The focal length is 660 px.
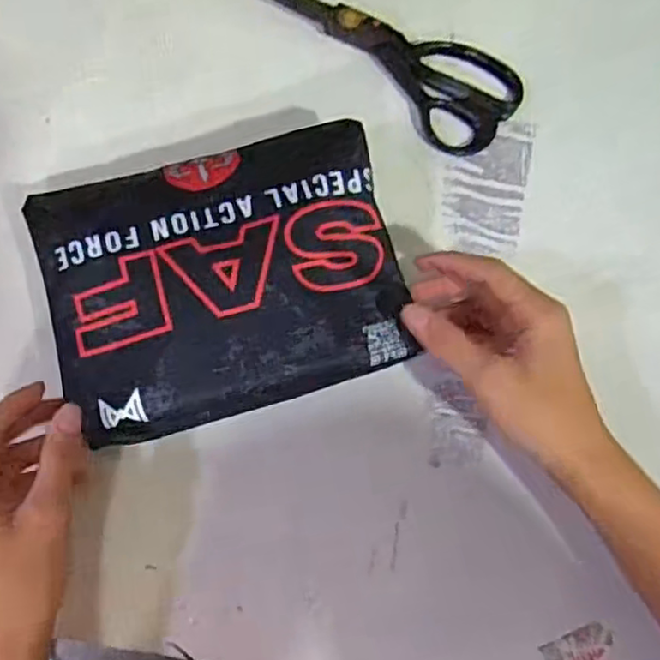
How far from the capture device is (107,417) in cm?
36.7

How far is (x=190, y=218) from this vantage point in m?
0.388

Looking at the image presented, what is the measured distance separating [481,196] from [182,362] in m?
0.246

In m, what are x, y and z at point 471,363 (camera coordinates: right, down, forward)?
(0.077, 0.020, 0.383)

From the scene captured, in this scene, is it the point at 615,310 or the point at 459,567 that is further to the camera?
the point at 615,310

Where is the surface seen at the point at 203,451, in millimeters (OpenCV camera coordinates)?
(-80, 77, 404)

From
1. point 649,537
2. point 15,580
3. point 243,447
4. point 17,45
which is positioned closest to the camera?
point 15,580

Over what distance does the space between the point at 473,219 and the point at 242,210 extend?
0.570 ft

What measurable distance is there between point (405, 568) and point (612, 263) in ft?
0.828

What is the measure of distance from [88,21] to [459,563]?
45.8 centimetres

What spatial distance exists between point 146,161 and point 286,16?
0.146 m

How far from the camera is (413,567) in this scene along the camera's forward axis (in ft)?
1.335

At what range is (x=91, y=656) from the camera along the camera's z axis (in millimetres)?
415

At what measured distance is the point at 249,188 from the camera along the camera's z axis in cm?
39.7

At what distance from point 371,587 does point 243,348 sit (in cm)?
16.8

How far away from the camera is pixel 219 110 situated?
48.5cm

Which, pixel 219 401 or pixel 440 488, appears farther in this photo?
pixel 440 488

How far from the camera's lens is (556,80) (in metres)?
0.525

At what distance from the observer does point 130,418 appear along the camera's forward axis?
1.205ft

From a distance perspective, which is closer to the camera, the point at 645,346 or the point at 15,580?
the point at 15,580

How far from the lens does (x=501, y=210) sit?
0.485 m

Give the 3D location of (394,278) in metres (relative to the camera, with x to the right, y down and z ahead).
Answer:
(0.037, -0.030, 0.417)

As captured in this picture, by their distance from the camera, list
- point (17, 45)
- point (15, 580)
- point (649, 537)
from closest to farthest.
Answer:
point (15, 580)
point (649, 537)
point (17, 45)
